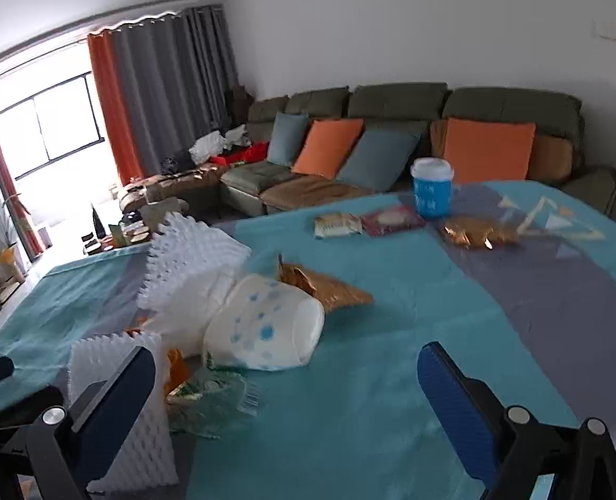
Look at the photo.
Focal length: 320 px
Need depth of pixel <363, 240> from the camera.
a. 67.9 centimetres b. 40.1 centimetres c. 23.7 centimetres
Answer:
b
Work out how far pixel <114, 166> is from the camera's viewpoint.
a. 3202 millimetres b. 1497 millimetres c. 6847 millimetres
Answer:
a
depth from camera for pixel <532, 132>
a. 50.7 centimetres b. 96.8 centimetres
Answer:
b
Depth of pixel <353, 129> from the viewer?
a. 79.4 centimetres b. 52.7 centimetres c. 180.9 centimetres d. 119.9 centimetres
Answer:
c
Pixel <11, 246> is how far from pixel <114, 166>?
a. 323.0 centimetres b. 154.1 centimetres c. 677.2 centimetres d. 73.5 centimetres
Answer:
b
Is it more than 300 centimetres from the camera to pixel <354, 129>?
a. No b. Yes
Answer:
a
